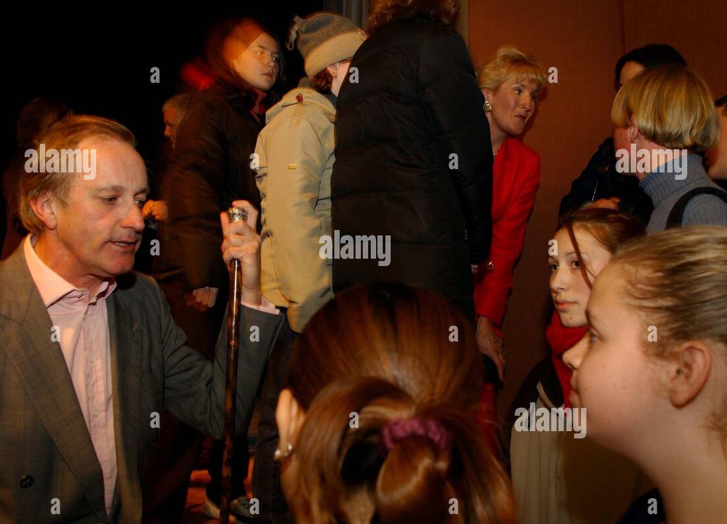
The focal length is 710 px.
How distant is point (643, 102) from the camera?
7.24 ft

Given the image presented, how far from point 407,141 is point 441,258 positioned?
0.40m

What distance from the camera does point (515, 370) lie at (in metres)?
3.70

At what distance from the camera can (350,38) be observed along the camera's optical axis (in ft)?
8.80

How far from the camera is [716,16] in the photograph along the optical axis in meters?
3.47

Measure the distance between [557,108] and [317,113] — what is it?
1.69m

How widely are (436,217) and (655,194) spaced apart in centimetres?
66

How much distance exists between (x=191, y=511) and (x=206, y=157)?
5.63ft

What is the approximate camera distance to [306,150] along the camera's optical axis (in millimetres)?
2559

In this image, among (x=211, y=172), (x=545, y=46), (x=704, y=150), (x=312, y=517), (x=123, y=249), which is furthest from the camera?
(x=545, y=46)

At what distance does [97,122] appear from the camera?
1896 millimetres

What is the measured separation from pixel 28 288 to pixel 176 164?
158 cm

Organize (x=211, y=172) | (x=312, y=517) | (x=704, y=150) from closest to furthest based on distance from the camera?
(x=312, y=517) < (x=704, y=150) < (x=211, y=172)

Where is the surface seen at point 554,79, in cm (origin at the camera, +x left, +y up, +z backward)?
(-101, 97, -377)

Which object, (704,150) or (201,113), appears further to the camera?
(201,113)

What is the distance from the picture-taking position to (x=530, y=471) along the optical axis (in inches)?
94.3

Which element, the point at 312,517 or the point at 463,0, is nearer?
the point at 312,517

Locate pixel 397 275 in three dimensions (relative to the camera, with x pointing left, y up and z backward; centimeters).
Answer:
(-11, -4, -232)

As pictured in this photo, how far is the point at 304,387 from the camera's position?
1.13 metres

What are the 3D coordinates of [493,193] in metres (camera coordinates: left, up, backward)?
(-0.60, 0.32, -3.28)

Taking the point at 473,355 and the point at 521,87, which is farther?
the point at 521,87

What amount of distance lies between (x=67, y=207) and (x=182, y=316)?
1415 mm

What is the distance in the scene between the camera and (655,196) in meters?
2.15
